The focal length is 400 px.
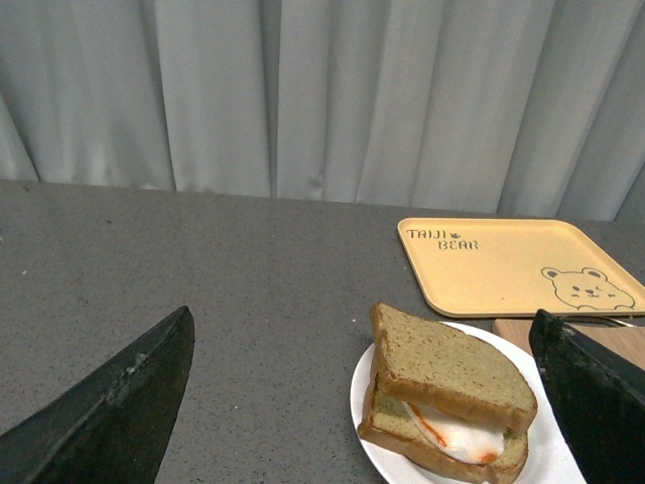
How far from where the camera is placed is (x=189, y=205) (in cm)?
70.5

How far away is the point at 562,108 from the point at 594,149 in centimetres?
11.1

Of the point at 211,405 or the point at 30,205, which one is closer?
the point at 211,405

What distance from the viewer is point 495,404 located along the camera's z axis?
11.99 inches

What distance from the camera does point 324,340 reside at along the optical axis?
17.57 inches

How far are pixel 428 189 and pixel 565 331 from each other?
2.142 ft

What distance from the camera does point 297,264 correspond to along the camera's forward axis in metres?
0.57

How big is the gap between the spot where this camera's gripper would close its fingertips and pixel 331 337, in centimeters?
35.9

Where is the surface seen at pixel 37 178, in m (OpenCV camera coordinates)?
(-0.539, -0.130, 0.755)

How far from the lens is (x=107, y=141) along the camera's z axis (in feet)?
2.25

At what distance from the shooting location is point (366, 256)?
1.956 ft

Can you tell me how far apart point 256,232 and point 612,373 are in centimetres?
58.8

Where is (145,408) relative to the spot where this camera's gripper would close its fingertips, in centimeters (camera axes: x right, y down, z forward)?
(-4.4, 1.2, -2.5)

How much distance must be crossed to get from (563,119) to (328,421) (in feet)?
1.94

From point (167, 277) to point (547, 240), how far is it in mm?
600

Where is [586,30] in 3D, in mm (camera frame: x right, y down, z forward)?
(377, -310, 569)

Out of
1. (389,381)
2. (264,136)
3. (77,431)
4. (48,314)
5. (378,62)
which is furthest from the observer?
(264,136)

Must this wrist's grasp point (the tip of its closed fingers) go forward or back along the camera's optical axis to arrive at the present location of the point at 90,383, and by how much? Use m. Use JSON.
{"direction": "back", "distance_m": 0.031}

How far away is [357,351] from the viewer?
0.43 m

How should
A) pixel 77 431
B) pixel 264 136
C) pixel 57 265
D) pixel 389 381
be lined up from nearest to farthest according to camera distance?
pixel 77 431
pixel 389 381
pixel 57 265
pixel 264 136

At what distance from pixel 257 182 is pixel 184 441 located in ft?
1.56

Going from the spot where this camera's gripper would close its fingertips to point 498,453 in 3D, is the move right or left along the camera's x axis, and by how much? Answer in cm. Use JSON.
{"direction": "right", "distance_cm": 12.8}

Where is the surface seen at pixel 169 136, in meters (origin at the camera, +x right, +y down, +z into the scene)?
(-0.260, -0.190, 0.685)

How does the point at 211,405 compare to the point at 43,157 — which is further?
the point at 43,157

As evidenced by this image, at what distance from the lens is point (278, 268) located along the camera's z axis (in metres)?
0.56

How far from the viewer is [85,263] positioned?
0.55 m

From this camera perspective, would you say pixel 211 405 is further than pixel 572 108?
No
